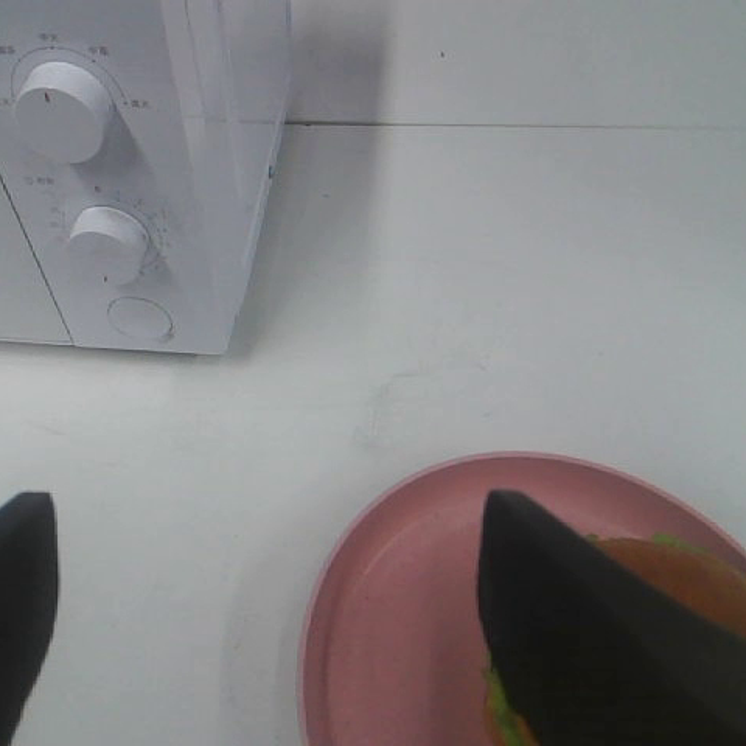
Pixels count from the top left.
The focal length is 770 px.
### Check whether the plate at (393, 623) sits less than 60 cm away from the jaw tips. Write 1 for yes and 0 for no.
1

### vertical offset, wrist-cam image, gripper line to the burger at (692, 571)
Answer in cm.
down 9.4 cm

### From the fingertips, how far forward (along the gripper axis) is the burger at (692, 571) in cm?
11.5 cm

